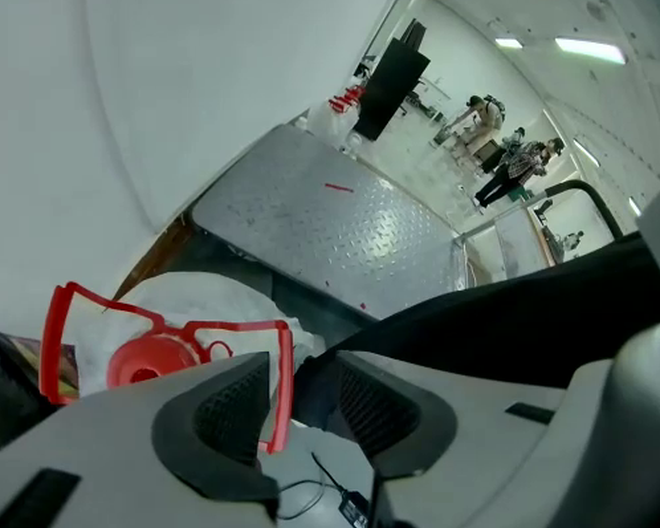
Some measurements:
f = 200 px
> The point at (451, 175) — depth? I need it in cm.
That's 287.2 cm.
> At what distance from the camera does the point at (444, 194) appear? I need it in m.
Its depth is about 2.389 m.
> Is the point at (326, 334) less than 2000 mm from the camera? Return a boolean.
true
